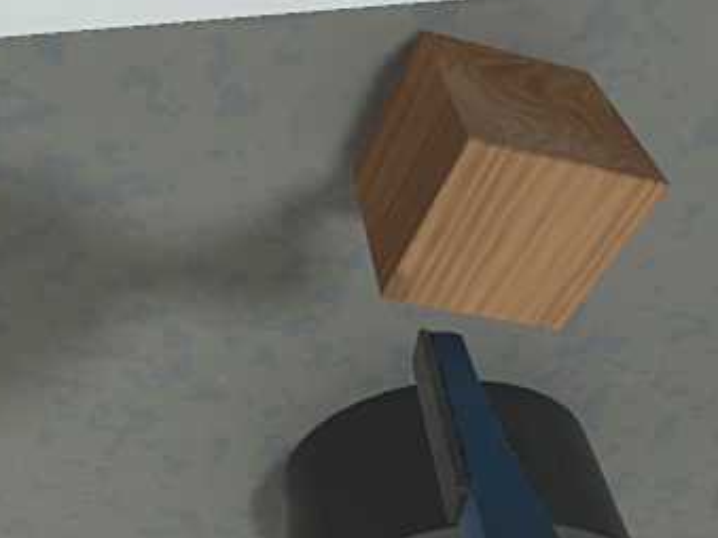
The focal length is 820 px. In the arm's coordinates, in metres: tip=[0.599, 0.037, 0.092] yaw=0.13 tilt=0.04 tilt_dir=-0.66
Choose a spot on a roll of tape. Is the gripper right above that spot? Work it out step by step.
Roll of tape: at (399, 524)
Where the gripper would land: (173, 142)
Error right in the picture ≈ 0.063 m
Error up in the picture ≈ -0.100 m
Picture right, in the arm's axes = (cos(yaw), sin(yaw)) = (cos(0.13), sin(0.13)) = (0.992, 0.130)
Picture up, in the arm's axes = (-sin(yaw), cos(yaw)) = (-0.130, 0.992)
Move = error right × picture right + error up × picture up = 0.063 × (0.992, 0.130) + (-0.100) × (-0.130, 0.992) = (0.075, -0.091) m
New position = tip + move = (0.599, 0.037) + (0.075, -0.091) = (0.674, -0.054) m
Distance to move = √(0.075² + (-0.091)²) = 0.118 m
Lined up (within 0.02 m)? 0.118 ≥ 0.02, so no
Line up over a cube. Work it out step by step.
Cube: at (498, 183)
Where the gripper would land: (173, 142)
Error right in the picture ≈ 0.063 m
Error up in the picture ≈ 0.022 m, after correcting for the viewing angle (in raw pixels, the point is below the landing spot)
Picture right, in the arm's axes = (cos(yaw), sin(yaw)) = (cos(0.13), sin(0.13)) = (0.992, 0.130)
Picture up, in the arm's axes = (-sin(yaw), cos(yaw)) = (-0.130, 0.992)
Move = error right × picture right + error up × picture up = 0.063 × (0.992, 0.130) + 0.022 × (-0.130, 0.992) = (0.060, 0.030) m
New position = tip + move = (0.599, 0.037) + (0.060, 0.030) = (0.659, 0.067) m
Distance to move = √(0.060² + 0.030²) = 0.067 m
Lined up already (within 0.02 m)? 0.067 ≥ 0.02, so no
